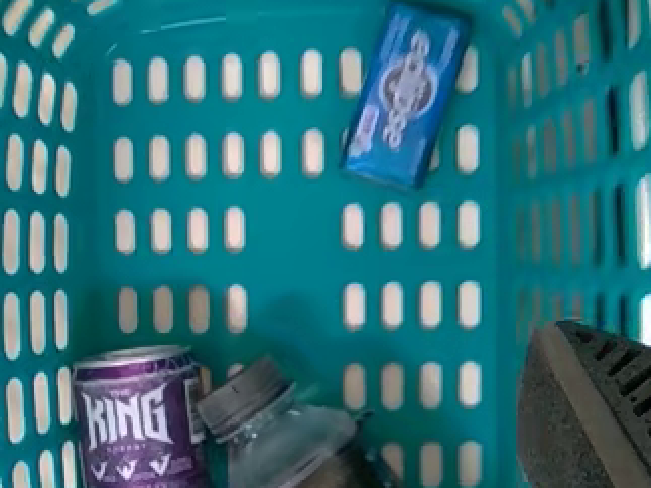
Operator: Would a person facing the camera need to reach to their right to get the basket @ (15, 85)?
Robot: yes
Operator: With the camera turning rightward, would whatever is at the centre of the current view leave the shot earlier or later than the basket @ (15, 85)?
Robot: later
